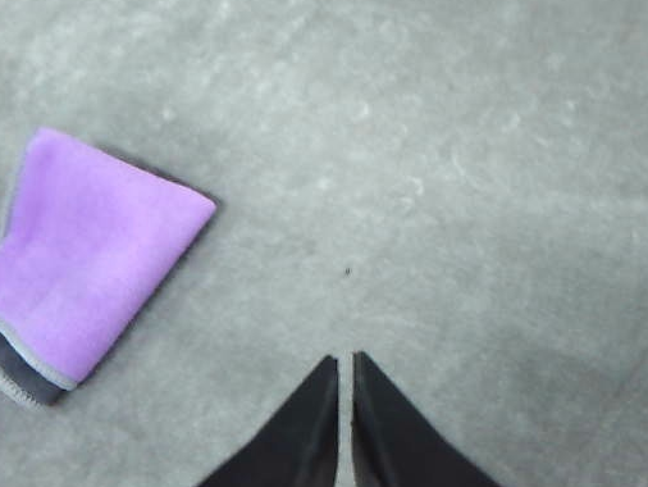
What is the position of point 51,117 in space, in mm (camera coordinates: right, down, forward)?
(-187, -87, 407)

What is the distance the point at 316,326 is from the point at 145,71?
0.234m

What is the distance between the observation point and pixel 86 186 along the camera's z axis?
1.058 ft

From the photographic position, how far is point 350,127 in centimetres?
33.1

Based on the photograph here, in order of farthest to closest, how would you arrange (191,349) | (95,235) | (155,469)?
(95,235), (191,349), (155,469)

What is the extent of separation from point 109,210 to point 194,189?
0.049 meters

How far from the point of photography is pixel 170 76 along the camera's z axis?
39.3cm

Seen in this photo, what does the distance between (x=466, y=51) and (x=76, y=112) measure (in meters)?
0.262

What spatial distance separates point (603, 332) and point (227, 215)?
0.650ft

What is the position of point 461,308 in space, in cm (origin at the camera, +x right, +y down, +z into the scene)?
(6.3, 3.0, 26.5)

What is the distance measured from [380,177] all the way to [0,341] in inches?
8.70

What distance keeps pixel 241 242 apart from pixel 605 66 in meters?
0.217

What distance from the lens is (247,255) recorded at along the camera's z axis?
30.9 centimetres

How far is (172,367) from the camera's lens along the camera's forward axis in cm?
29.1

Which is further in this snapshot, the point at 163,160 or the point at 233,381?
the point at 163,160

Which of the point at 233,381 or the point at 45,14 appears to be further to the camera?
the point at 45,14

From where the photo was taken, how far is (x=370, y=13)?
0.372 metres

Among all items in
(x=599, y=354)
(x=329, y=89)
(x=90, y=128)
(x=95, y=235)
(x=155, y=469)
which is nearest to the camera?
(x=599, y=354)

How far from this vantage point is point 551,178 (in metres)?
0.283

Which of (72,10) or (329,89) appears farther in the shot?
(72,10)

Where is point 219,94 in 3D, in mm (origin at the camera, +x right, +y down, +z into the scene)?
(-67, -96, 373)

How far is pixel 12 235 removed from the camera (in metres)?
0.347

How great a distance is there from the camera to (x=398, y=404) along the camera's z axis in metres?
0.100
